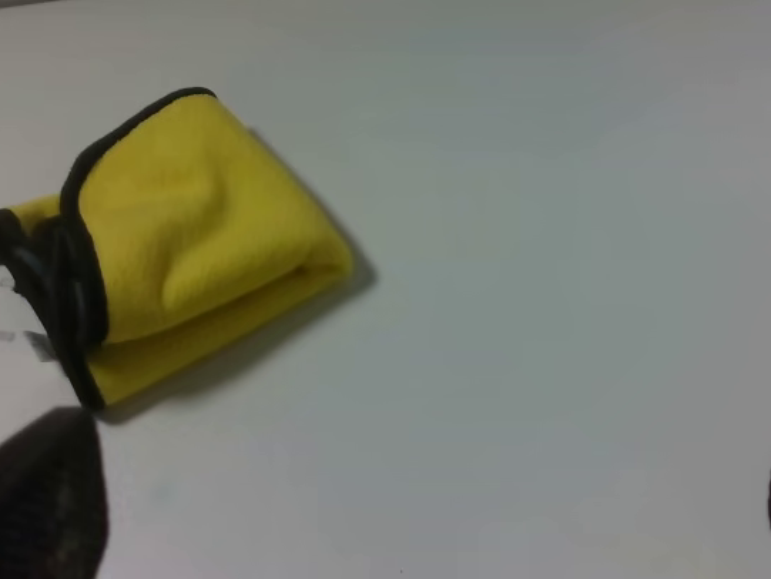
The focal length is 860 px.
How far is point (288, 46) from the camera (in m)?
0.584
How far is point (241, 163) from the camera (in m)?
0.456
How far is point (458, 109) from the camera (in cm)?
53.0
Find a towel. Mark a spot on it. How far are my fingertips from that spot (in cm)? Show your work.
Where the fingertips would meet: at (438, 461), depth ~ 12.0 cm
Towel: at (188, 244), depth ~ 41.2 cm
Forward = object depth - fingertip depth = 41.2 - 12.0 = 29.2 cm
Right of the fingertips ~ -10.8 cm
Down from the fingertips ~ -2.9 cm
Total distance = sqrt(forward**2 + right**2 + down**2) = sqrt(29.2**2 + (-10.8)**2 + (-2.9)**2) = 31.3 cm
